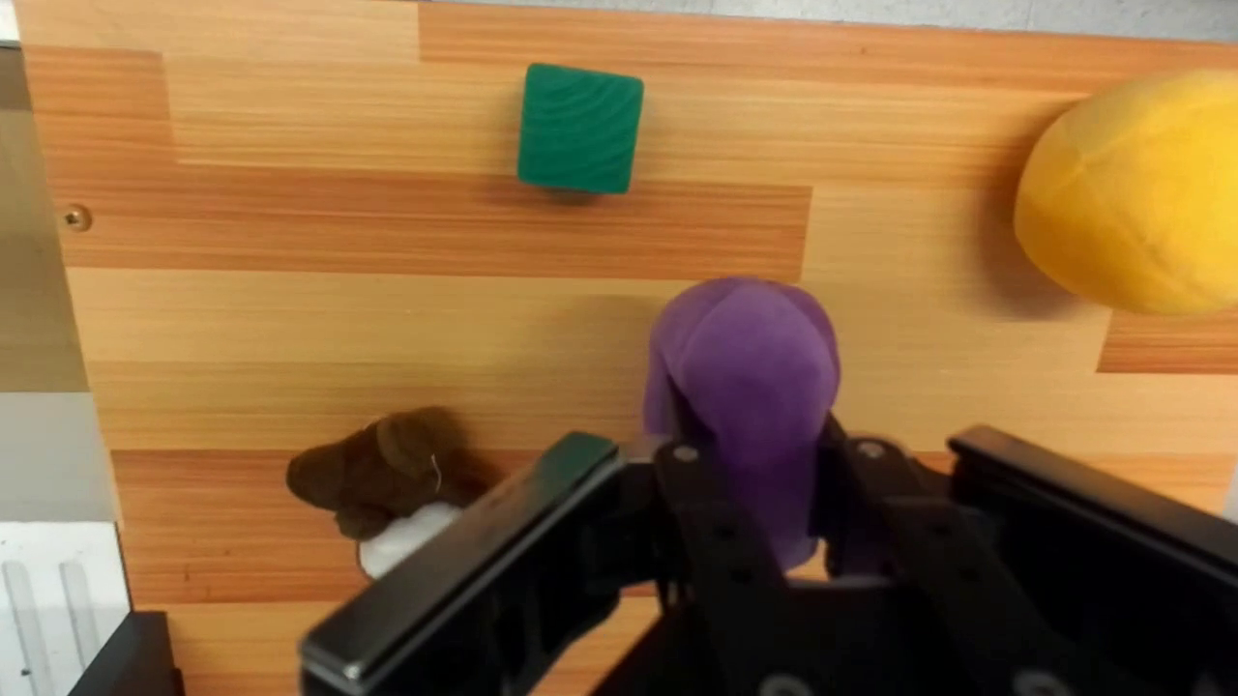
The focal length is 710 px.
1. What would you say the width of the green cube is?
30 millimeters
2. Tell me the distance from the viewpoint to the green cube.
183 millimeters
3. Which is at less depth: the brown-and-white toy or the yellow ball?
the yellow ball
